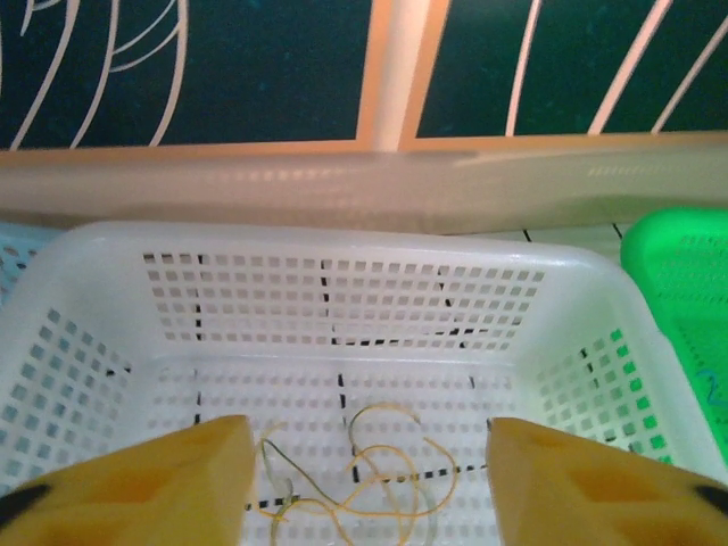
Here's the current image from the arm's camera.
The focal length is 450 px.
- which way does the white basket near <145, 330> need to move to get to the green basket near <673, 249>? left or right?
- right
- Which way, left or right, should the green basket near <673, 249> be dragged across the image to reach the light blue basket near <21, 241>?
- left
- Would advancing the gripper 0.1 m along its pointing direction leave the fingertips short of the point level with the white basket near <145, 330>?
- yes
